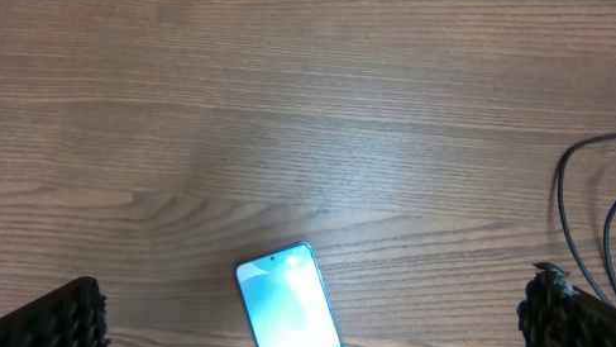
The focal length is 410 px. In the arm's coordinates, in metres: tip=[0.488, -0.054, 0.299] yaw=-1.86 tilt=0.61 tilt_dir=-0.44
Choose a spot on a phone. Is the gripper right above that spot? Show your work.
Phone: pixel (280, 280)
Where the gripper would land: (267, 236)
Offset right in the image: about 0.013 m
Offset up in the image: about -0.040 m
Image right, in the arm's axes = (cos(yaw), sin(yaw)) = (cos(-1.86), sin(-1.86)) = (-0.285, -0.958)
Image up, in the arm's axes = (-sin(yaw), cos(yaw)) = (0.958, -0.285)
Move = offset right * image right + offset up * image up = 0.013 * (-0.285, -0.958) + (-0.040) * (0.958, -0.285) = (-0.042, -0.001) m
Target = tip + move = (0.488, -0.054) + (-0.042, -0.001) = (0.446, -0.055) m
Length of the move = sqrt((-0.042)^2 + (-0.001)^2) = 0.042 m
Lined up (within 0.02 m)? 0.042 >= 0.02, so no
